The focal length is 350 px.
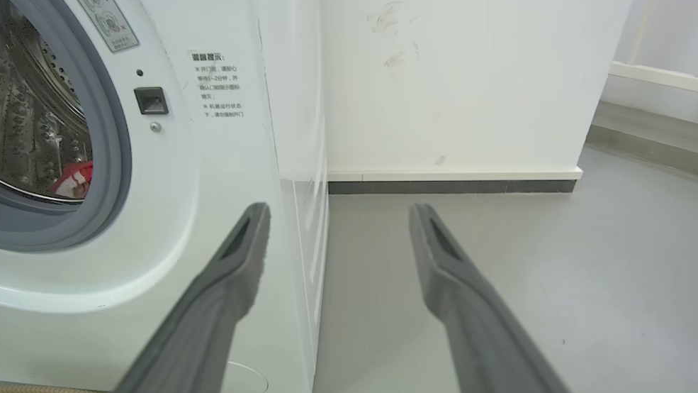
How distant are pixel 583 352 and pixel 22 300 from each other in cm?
84.3

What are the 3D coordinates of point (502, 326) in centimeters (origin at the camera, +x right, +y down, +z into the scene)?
(3.1, 2.7, 7.3)

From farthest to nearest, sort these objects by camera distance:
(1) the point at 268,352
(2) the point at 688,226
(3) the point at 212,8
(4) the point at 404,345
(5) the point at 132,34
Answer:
(2) the point at 688,226 > (4) the point at 404,345 > (1) the point at 268,352 > (5) the point at 132,34 > (3) the point at 212,8

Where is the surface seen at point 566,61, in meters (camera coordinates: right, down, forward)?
(0.499, -0.311, 0.809)

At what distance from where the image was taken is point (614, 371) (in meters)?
0.57

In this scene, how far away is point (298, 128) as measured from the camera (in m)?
0.41

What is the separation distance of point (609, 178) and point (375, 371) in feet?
3.09

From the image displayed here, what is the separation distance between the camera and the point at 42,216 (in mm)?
406

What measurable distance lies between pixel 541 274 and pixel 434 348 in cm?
30.6

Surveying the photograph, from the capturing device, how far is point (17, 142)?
587 mm

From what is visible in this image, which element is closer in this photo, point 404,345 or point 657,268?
point 404,345

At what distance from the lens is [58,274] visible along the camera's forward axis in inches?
15.73

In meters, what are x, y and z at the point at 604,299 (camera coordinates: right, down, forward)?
(0.498, 0.202, 0.691)

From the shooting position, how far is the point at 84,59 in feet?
0.85

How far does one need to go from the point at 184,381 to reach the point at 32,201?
0.54 meters

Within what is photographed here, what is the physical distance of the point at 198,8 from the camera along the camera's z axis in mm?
224

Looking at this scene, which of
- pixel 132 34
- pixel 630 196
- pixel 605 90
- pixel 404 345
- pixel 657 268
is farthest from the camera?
pixel 605 90

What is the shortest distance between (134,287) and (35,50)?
0.58 m

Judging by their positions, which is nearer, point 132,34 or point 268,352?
point 132,34

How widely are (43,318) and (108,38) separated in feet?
1.25

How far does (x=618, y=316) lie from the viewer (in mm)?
660

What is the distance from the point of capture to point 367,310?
693 mm

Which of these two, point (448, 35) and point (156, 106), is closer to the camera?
point (156, 106)
